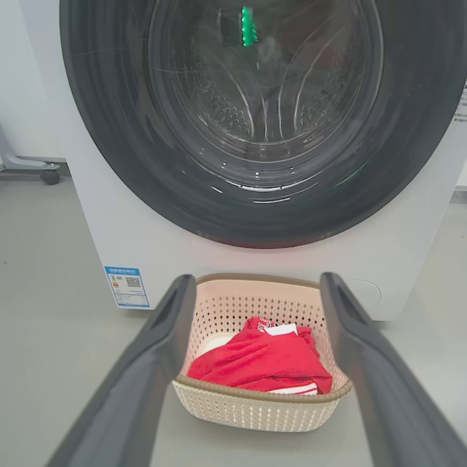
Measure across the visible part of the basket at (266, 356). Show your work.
True size ~ 23.6 cm
Opposite edges: (255, 430), (279, 278)
Size in the image = sqrt((279 - 255)**2 + (430 - 278)**2) = 154 px
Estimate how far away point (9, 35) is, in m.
0.867
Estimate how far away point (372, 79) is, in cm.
39.8
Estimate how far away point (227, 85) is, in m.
0.438
